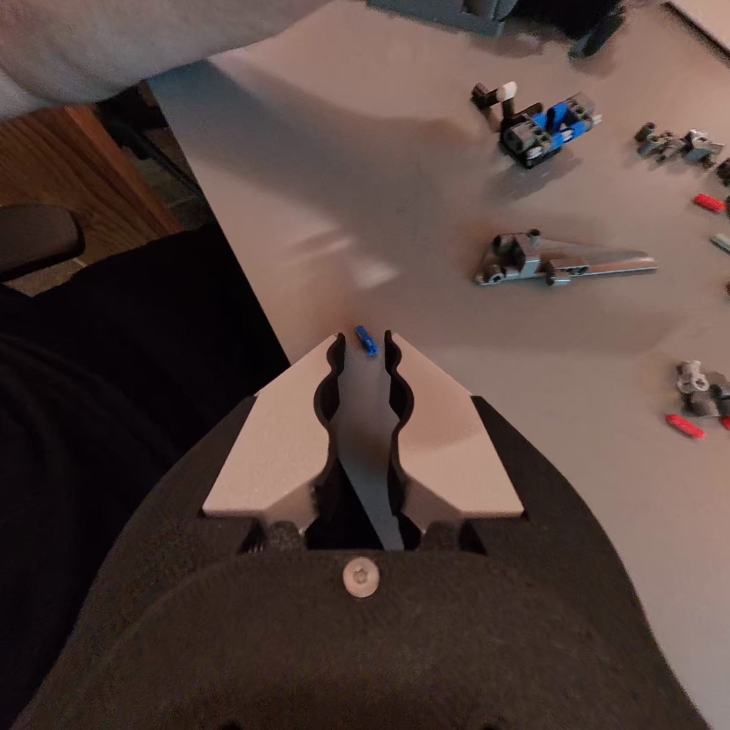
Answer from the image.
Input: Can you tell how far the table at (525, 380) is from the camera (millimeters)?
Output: The table at (525, 380) sits about 156 millimetres away.
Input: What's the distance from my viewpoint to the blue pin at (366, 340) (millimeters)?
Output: Approximately 155 millimetres.
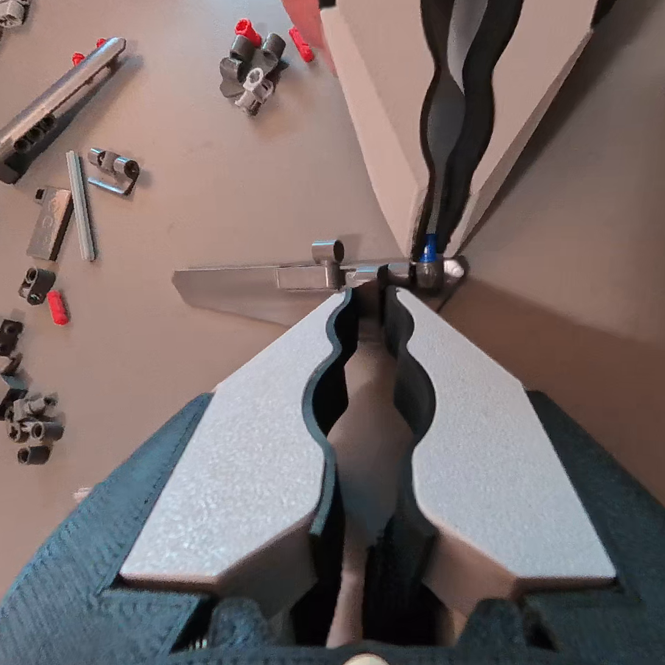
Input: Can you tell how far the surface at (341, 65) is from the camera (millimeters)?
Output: The surface at (341, 65) sits about 114 millimetres away.
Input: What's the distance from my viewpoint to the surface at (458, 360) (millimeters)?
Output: Approximately 101 millimetres.
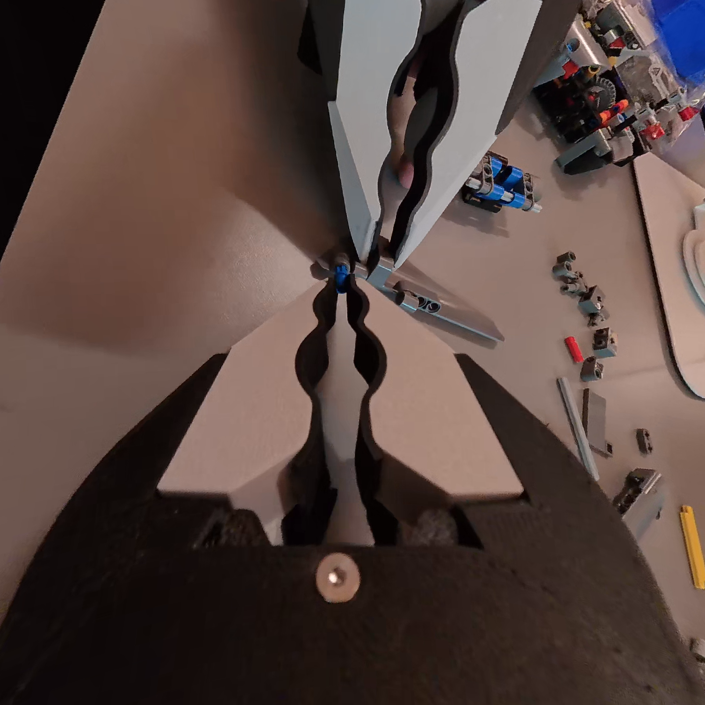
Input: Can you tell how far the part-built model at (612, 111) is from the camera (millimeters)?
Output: The part-built model at (612, 111) sits about 280 millimetres away.
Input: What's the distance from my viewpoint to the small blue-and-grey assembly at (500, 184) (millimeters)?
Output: Approximately 206 millimetres.
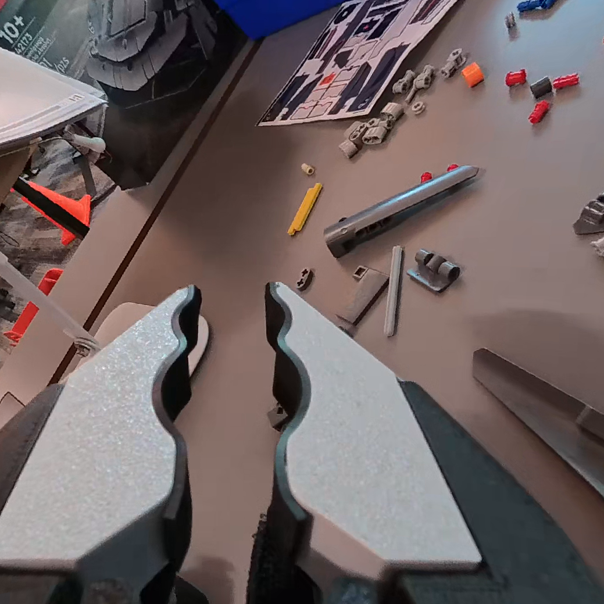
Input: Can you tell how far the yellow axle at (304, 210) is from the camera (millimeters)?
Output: The yellow axle at (304, 210) sits about 338 millimetres away.
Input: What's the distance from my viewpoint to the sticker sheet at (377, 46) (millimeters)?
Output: Approximately 397 millimetres.
